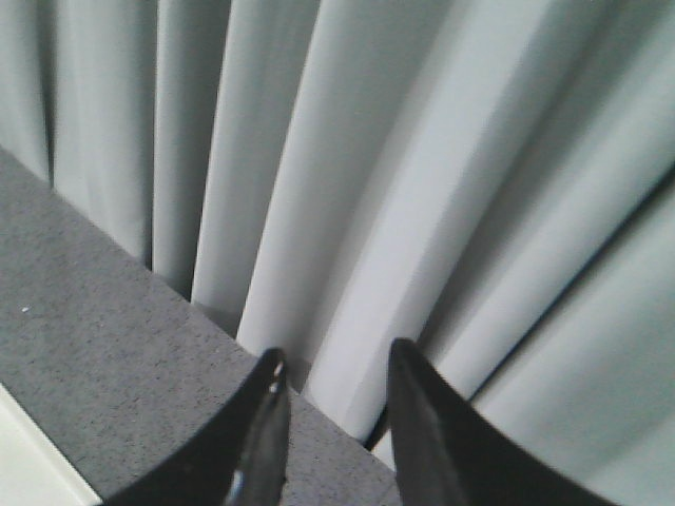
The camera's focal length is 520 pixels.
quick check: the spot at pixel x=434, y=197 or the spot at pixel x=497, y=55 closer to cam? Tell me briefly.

I'd say the spot at pixel x=497, y=55.

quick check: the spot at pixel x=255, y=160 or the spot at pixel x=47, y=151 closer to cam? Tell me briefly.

I'd say the spot at pixel x=255, y=160.

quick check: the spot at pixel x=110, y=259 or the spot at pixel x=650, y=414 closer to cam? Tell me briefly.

I'd say the spot at pixel x=650, y=414.

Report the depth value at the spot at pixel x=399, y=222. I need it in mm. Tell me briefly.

Roughly 396 mm from the viewpoint.

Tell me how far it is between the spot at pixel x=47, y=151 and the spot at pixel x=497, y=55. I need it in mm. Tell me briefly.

Approximately 613 mm.

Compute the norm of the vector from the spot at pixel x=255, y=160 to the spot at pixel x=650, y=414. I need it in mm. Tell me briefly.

That's roughly 392 mm.

